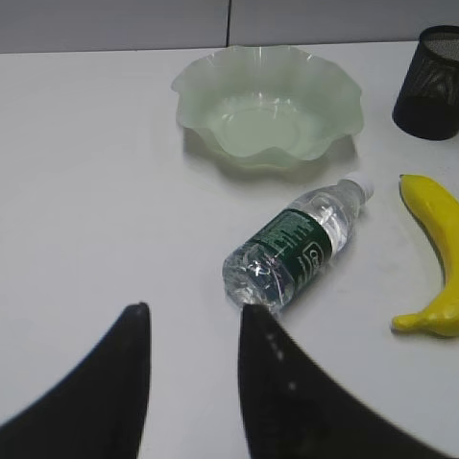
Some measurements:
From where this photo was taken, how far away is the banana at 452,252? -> Estimated at 40.4 centimetres.
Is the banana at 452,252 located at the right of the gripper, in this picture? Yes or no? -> yes
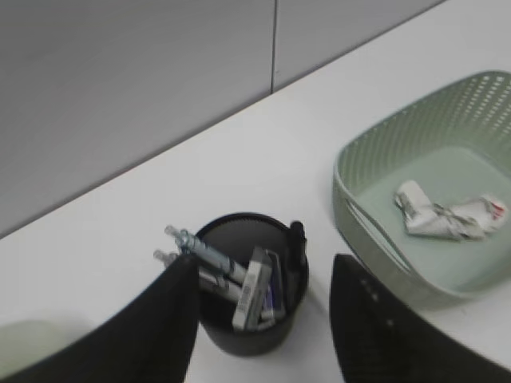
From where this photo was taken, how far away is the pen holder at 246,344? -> Estimated at 24.1 centimetres.
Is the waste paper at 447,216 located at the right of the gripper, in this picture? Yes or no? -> yes
